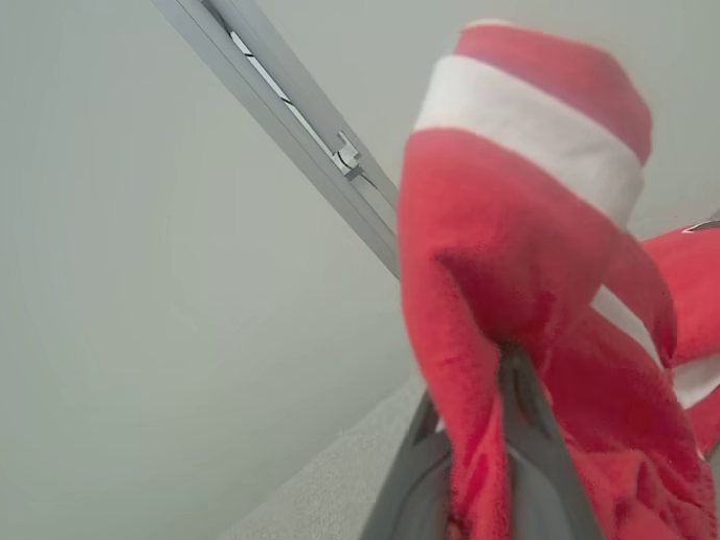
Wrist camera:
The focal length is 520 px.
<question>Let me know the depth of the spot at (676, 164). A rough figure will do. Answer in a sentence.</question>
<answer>The depth is 66cm.</answer>
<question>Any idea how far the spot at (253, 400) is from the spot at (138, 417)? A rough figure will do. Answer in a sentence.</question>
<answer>My estimate is 13cm.</answer>
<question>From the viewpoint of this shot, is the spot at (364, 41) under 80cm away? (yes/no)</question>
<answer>Yes</answer>
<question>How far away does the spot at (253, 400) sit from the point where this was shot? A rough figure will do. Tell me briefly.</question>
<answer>Maybe 67cm.</answer>
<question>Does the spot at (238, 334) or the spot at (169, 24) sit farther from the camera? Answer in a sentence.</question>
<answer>That would be the spot at (238, 334).</answer>
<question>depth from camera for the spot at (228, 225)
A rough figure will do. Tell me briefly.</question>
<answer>Around 62cm.</answer>
